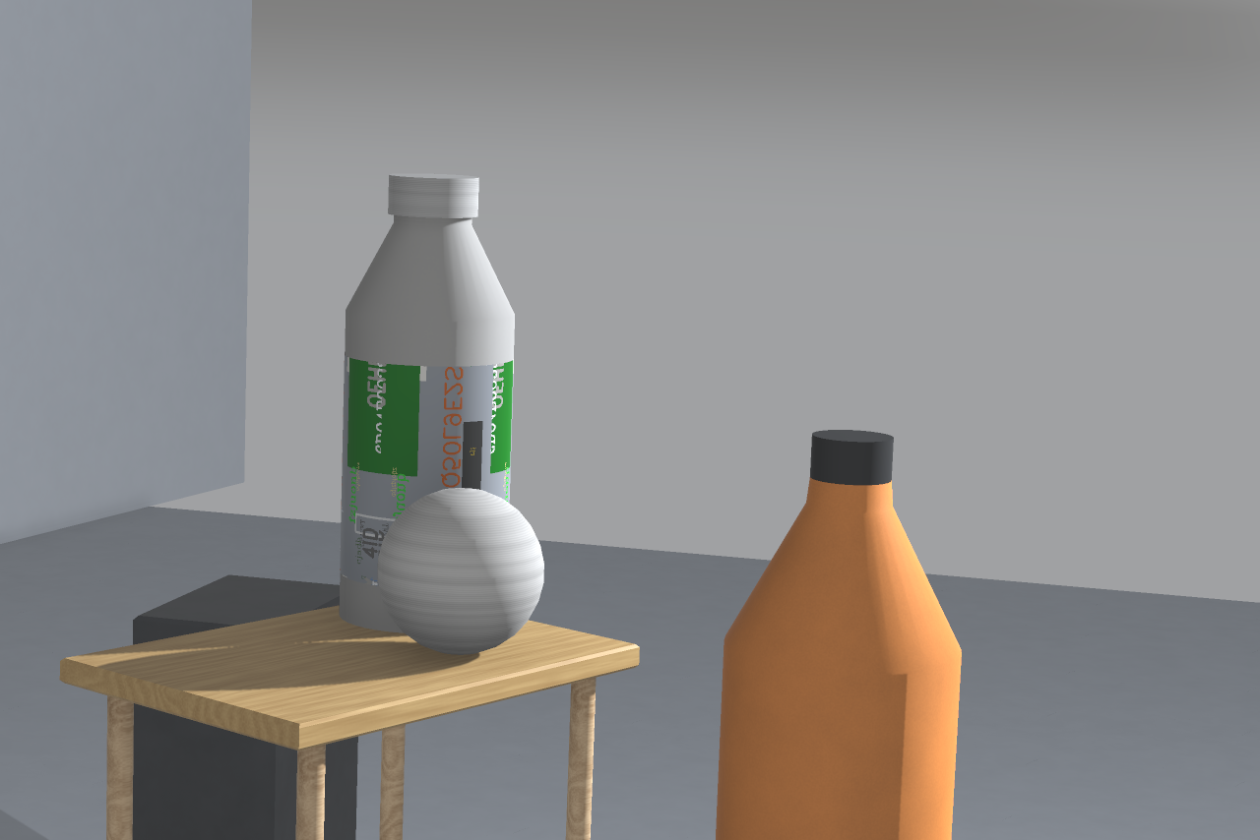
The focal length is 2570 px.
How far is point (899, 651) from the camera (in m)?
0.917
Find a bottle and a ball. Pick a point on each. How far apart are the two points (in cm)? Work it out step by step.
Bottle: pixel (420, 377), depth ≈ 83.8 cm
Ball: pixel (461, 570), depth ≈ 79.5 cm
Difference across the image ≈ 6.3 cm
Depth difference = 83.8 - 79.5 = 4.3 cm
Total distance = √(difference across the image² + depth difference²) = √(6.3² + 4.3²) = 7.6 cm
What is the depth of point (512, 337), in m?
0.860
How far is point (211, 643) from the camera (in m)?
0.825
